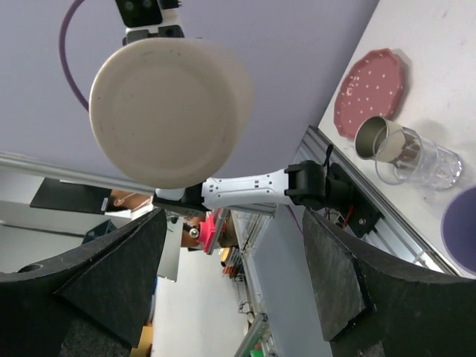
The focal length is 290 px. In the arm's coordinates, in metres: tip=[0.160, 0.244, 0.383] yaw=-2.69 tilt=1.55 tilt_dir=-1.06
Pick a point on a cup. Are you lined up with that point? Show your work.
Cup: pixel (436, 175)
Going straight down, the gripper lands: right of the picture
Offset right in the picture ≈ -0.106 m
Offset up in the picture ≈ 0.199 m
Picture right, in the arm's axes = (cos(yaw), sin(yaw)) = (cos(-2.69), sin(-2.69)) = (-0.900, -0.436)
Picture up, in the arm's axes = (-sin(yaw), cos(yaw)) = (0.436, -0.900)
Move = offset right × picture right + offset up × picture up = -0.106 × (-0.900, -0.436) + 0.199 × (0.436, -0.900) = (0.182, -0.133) m
Target = tip + move = (0.160, 0.244) + (0.182, -0.133) = (0.342, 0.111) m
Distance to move = √(0.182² + (-0.133)²) = 0.225 m
Lined up (within 0.02 m)? 0.225 ≥ 0.02, so no
